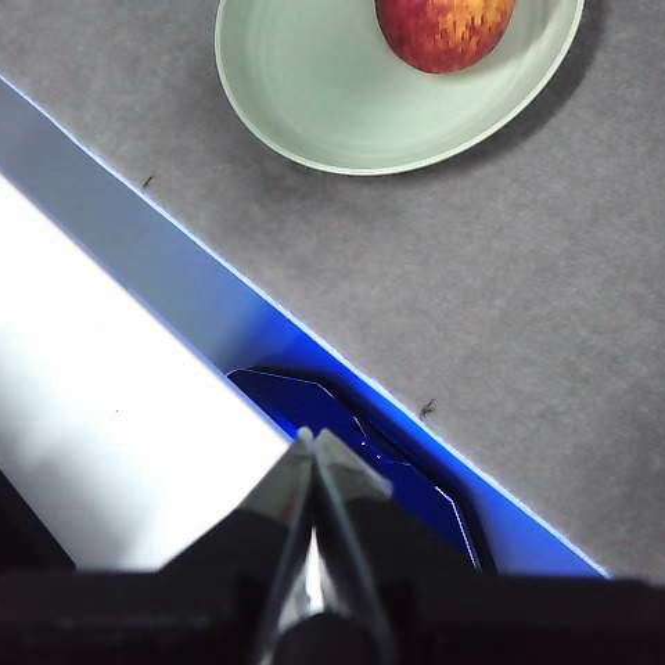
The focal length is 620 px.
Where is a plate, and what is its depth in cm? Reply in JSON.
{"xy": [347, 97], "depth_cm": 36.1}
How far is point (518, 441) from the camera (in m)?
0.297
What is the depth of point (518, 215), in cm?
32.0
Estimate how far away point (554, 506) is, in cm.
28.7
